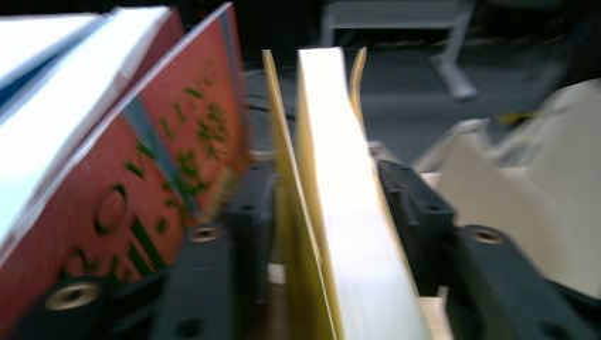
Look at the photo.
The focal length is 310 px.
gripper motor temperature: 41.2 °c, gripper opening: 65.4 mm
[request] Camera distance of the spot at x=411, y=125 in mm? Number only.
[reply] 1483
[request] I want to know how far the red book at x=143, y=176 is from the spot at x=503, y=227. Answer in mm. Number only.
[reply] 200
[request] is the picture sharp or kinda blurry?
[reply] it's pretty blurry, with soft edges and hard-to-read lettering.
[request] Which is closer to the camera if you compare the spot at x=596, y=217 and the red book at x=143, y=176?
[reply] red book at x=143, y=176
[request] Find the depth of the spot at x=132, y=140. Answer in mm. Number only.
[reply] 74
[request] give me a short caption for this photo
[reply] a yellow-covered book stands upright between black gripper fingers, with a red book-like object on the left.
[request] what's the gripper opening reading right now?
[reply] the gripper opening reads 65.4 mm.
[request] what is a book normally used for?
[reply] a book is normally used for reading.
